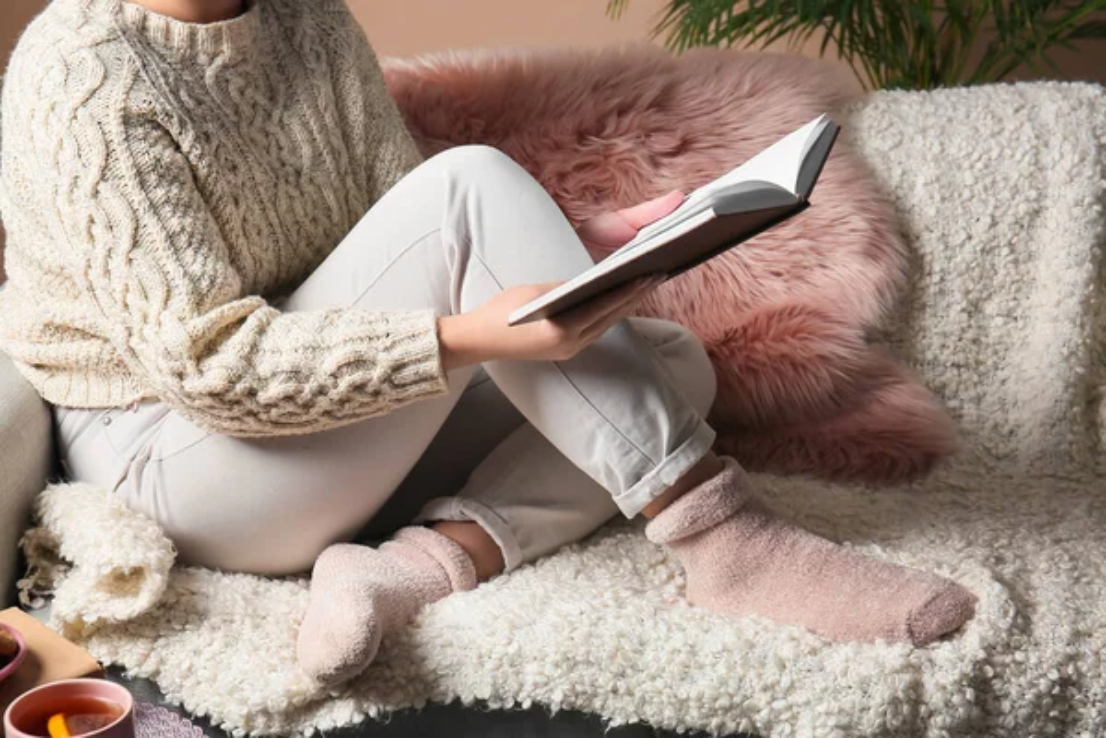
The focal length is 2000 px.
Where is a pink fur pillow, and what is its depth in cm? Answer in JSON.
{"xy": [749, 288], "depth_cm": 193.9}
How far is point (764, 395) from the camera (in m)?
1.916
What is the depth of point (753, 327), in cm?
192.2
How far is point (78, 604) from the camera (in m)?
1.557
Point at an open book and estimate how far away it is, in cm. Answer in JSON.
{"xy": [705, 220], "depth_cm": 134.6}
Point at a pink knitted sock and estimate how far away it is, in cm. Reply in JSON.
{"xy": [800, 572], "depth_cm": 158.6}
